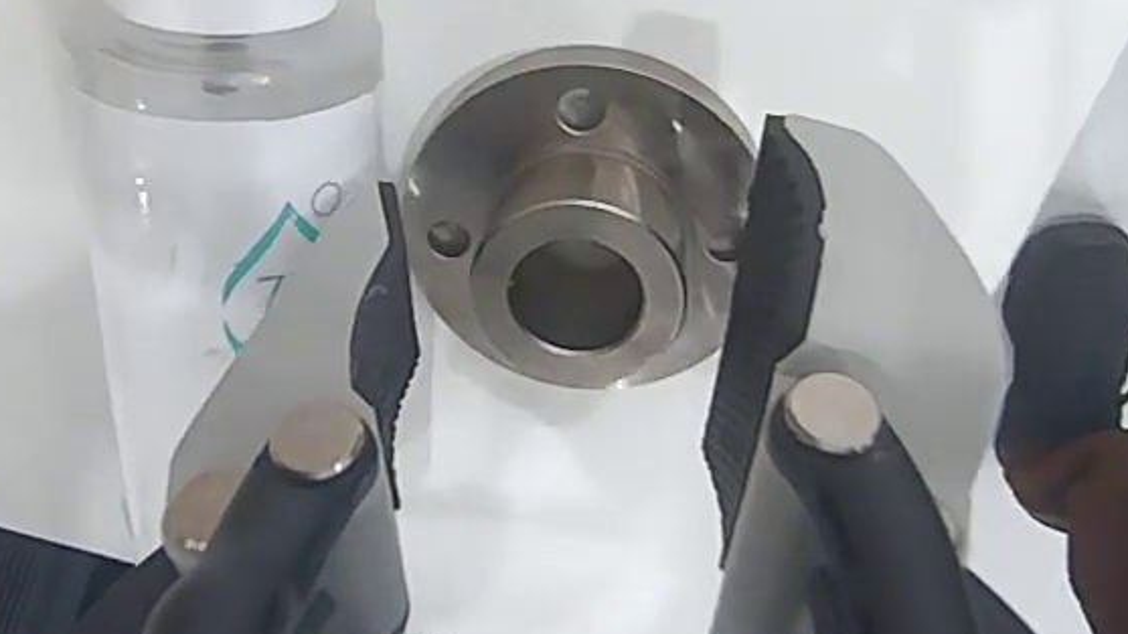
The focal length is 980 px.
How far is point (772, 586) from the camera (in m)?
0.078
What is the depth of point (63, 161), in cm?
16.1
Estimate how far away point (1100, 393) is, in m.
0.831
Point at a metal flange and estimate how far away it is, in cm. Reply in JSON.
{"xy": [561, 215], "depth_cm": 12.3}
